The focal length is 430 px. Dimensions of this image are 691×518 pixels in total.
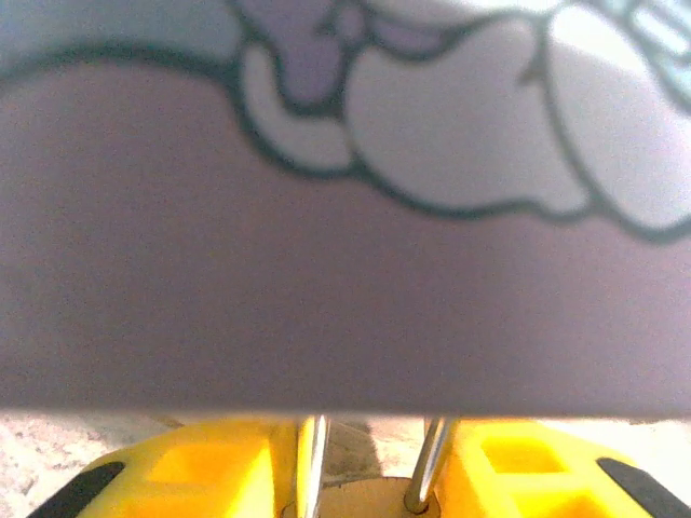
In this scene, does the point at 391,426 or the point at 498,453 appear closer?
the point at 498,453

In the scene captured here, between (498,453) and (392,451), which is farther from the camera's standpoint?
(392,451)

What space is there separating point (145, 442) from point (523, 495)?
0.192 feet

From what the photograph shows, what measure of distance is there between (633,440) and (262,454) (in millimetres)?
108

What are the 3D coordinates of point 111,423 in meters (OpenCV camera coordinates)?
(-0.048, 0.033, 0.084)

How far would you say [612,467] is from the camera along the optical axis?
61 millimetres

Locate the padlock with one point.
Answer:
(362,505)

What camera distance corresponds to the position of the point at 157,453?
6.6cm

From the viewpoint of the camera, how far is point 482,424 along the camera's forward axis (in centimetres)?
7.5

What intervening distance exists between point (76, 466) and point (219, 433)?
3.4cm

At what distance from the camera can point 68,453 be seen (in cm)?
8.2

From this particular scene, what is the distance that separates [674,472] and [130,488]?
14.3cm

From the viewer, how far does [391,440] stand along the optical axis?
9.9 centimetres

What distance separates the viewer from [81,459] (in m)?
0.082

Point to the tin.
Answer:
(324, 270)

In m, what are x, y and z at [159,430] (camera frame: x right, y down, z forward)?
(-0.039, 0.035, 0.086)

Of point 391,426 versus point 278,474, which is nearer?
point 278,474

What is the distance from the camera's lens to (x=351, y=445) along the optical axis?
97 mm

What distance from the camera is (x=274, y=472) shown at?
0.067 m
